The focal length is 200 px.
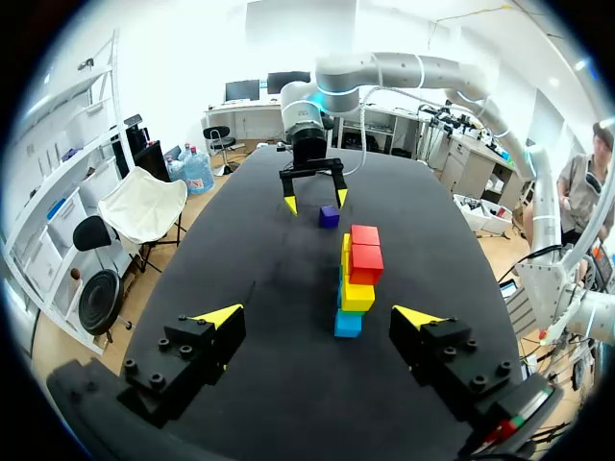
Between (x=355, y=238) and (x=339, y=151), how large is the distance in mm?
604

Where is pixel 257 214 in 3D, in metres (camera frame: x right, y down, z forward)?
(-0.130, -0.044, 0.428)

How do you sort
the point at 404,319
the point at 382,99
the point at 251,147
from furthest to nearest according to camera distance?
the point at 251,147, the point at 382,99, the point at 404,319

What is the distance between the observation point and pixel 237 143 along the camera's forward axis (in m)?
2.99

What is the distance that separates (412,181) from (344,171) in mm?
227

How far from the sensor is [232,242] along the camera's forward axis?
0.36 m

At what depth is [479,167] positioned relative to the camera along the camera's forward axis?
143.7 cm

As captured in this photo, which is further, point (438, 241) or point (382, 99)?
point (382, 99)

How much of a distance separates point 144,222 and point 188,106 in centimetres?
185.8

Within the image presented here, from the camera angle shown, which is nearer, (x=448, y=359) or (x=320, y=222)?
(x=448, y=359)

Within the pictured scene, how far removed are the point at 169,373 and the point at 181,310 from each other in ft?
0.91

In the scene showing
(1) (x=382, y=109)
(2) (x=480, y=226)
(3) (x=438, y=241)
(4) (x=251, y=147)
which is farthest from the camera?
(4) (x=251, y=147)

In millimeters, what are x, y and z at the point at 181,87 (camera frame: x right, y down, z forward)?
(-1677, -1817, 1565)

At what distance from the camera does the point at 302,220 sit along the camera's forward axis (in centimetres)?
41.9

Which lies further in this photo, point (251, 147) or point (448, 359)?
point (251, 147)

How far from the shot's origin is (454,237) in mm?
404

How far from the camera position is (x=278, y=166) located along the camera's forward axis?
0.60 metres

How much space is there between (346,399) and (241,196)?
0.47 meters

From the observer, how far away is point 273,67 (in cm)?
223.8

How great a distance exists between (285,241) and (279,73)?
3.01 m

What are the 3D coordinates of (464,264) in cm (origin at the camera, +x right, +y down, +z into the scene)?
(31.6, 6.4, 34.5)

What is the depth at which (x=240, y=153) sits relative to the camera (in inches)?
105.60

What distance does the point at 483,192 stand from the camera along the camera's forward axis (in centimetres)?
165.4
